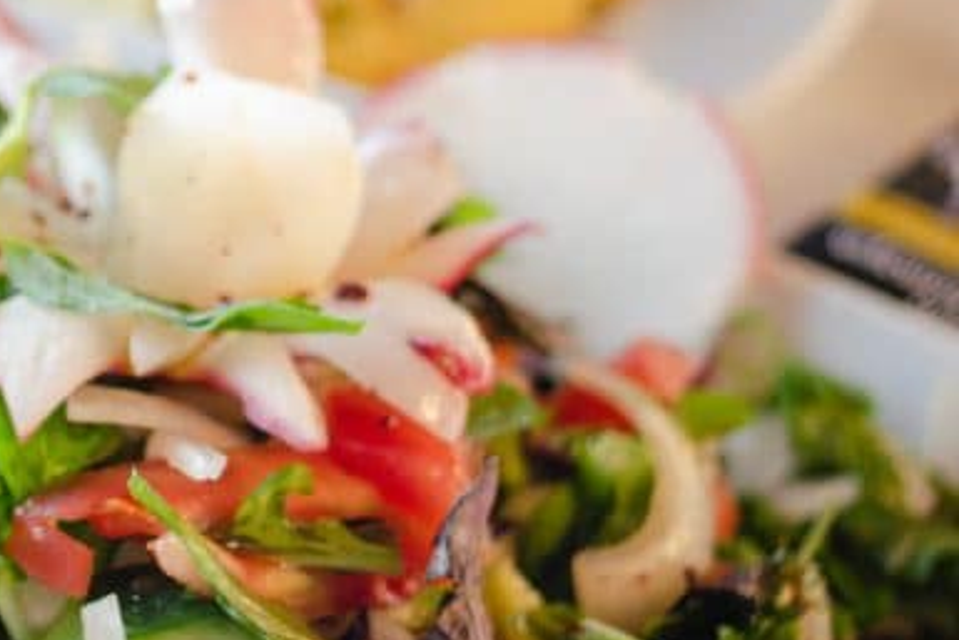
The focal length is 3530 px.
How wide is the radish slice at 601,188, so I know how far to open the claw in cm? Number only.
5.1
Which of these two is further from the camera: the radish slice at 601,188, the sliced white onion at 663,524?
radish slice
